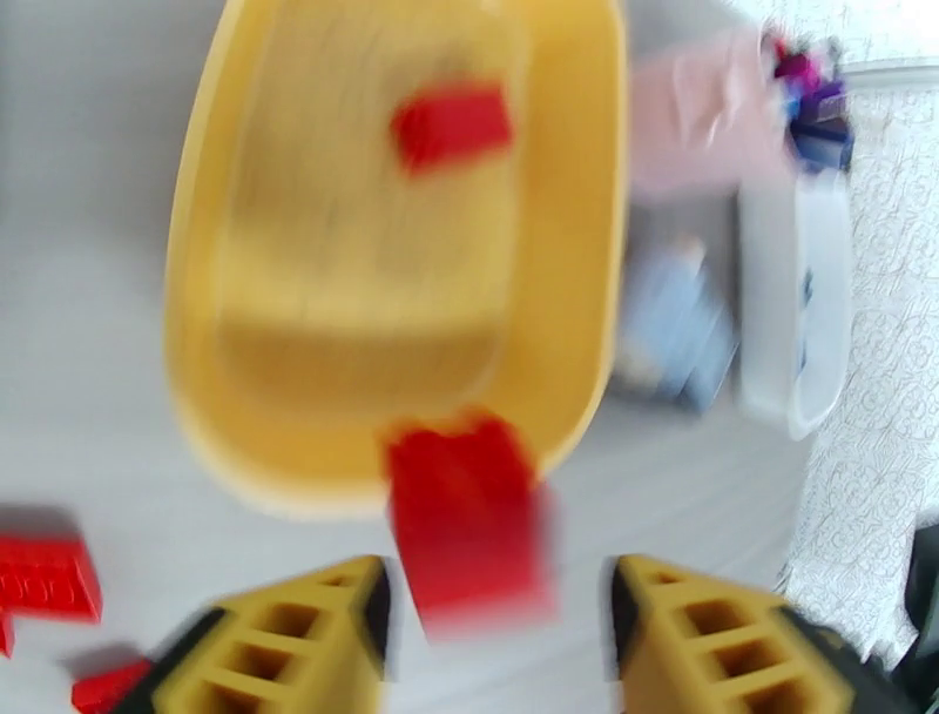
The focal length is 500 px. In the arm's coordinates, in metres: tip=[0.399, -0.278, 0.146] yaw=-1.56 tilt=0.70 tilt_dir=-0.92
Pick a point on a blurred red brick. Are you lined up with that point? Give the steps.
Blurred red brick: at (470, 534)
Spot straight below the gripper: (496, 589)
Error right in the image ~ -0.009 m
Error up in the image ~ 0.017 m
Image right, in the arm's axes = (cos(yaw), sin(yaw)) = (cos(-1.56), sin(-1.56)) = (0.011, -1.000)
Image up, in the arm's axes = (-sin(yaw), cos(yaw)) = (1.000, 0.011)
Move = error right * image right + error up * image up = -0.009 * (0.011, -1.000) + 0.017 * (1.000, 0.011) = (0.017, 0.009) m
New position = tip + move = (0.399, -0.278) + (0.017, 0.009) = (0.416, -0.269) m
Distance to move = sqrt(0.017**2 + 0.009**2) = 0.019 m
Lined up (within 0.02 m)? 0.019 < 0.02, so yes
